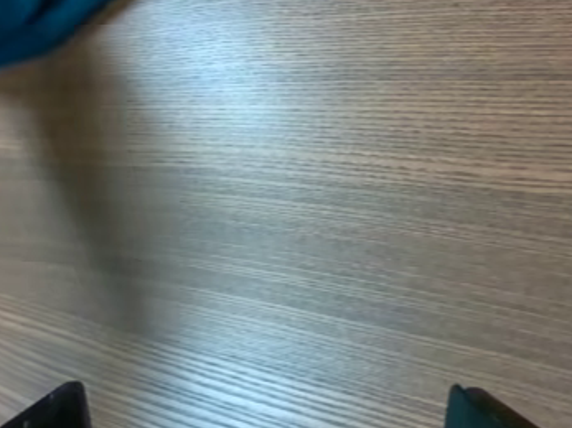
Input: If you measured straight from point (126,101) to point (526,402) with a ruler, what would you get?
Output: Approximately 11.7 inches
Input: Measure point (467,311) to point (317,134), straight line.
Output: Approximately 4.9 inches
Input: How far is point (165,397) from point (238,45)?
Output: Approximately 9.7 inches
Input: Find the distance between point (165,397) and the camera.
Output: Approximately 15.0 inches
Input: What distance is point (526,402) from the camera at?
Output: Approximately 10.6 inches
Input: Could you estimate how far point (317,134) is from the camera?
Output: Approximately 11.8 inches
